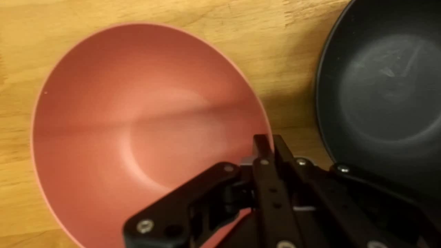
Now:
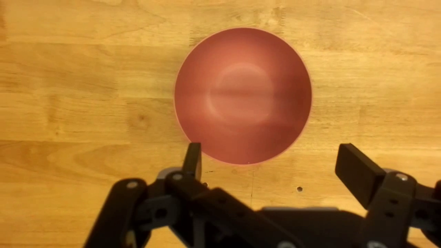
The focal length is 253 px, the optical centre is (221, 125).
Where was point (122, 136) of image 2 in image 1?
hidden
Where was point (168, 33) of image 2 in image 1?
[248, 14]
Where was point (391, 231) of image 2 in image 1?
on the gripper
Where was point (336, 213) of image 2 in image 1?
on the gripper
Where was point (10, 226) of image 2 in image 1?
out of view
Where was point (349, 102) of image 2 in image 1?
out of view
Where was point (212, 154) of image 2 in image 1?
hidden
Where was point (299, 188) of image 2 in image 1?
out of view
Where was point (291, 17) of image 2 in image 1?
out of view
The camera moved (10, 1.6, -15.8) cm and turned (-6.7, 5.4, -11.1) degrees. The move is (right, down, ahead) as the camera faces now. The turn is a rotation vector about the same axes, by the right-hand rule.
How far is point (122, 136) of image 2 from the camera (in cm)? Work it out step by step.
Same point in image 1: hidden, so can't triangulate
Estimated depth ≈ 40.9 cm
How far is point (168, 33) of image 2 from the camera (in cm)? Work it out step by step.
Same point in image 1: (248, 14)
Lens distortion: small
Corrected for the turn = (248, 14) rotated by (6.7, -5.4, 11.1) degrees = (250, -16)
Parallax in x = 250 − 168 = 82 px
Pixels from centre = 250 − 221 = 29 px
Depth = (focal length × move right − pixels from centre × move ahead) ÷ parallax = (253 × 10 − 29 × (-15.8)) ÷ 82 = (2530 − (-458.2)) ÷ 82 = 2988.2 ÷ 82 = 36.4 cm
